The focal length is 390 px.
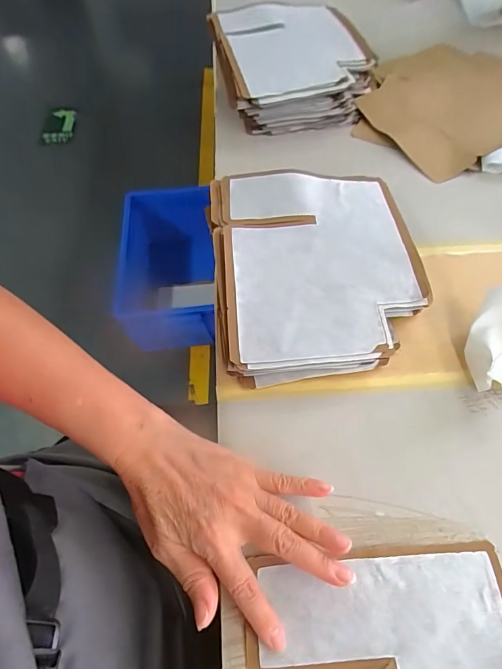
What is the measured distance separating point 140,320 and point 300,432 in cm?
91.1

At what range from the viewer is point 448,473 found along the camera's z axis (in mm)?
308

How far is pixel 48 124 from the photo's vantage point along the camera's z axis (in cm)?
193.3

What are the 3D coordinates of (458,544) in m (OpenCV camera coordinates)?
(0.161, 0.164, 0.276)

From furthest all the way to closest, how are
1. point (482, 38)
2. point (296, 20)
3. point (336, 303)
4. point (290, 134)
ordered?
point (482, 38), point (296, 20), point (290, 134), point (336, 303)

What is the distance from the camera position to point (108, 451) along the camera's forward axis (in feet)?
0.927

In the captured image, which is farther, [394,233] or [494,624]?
[394,233]

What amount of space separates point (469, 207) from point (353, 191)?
0.172 meters

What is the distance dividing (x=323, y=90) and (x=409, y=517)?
0.528 m

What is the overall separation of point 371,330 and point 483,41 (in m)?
0.699

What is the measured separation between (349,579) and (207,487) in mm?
116

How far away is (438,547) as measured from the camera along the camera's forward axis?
0.276 m

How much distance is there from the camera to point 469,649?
0.236 meters

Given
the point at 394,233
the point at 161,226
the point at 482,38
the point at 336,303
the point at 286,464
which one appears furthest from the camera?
the point at 161,226

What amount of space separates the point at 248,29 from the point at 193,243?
3.306ft

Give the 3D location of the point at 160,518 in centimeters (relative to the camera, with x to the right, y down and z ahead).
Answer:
(-6.2, 12.8, 26.5)

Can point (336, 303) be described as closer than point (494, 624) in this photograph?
No

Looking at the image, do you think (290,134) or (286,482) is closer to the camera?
(286,482)

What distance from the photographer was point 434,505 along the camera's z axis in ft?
0.963

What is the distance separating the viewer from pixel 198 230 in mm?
1553

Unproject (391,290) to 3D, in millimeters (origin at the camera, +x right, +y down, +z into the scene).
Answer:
(139, -41, 382)

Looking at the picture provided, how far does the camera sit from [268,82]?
0.730 metres

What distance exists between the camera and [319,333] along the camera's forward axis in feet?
1.170
